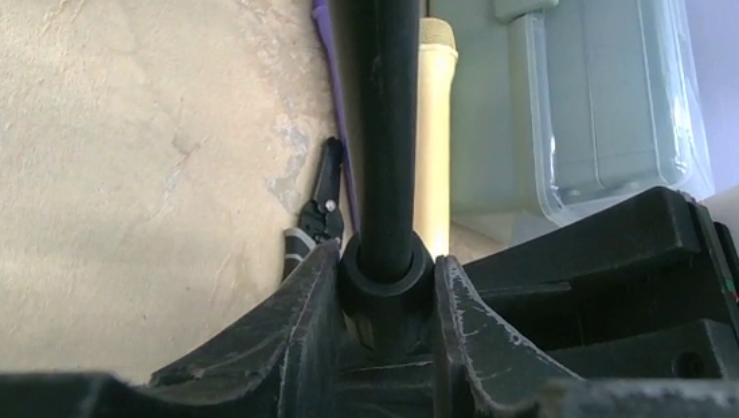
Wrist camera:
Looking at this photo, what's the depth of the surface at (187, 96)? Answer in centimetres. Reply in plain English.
It's roughly 31.5 centimetres from the lens.
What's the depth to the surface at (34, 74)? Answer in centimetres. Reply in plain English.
The camera is 25.3 centimetres from the surface at (34, 74).
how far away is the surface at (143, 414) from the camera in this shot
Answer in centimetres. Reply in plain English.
4.4 centimetres from the camera.
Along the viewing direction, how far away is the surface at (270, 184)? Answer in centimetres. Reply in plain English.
36.0 centimetres, roughly.
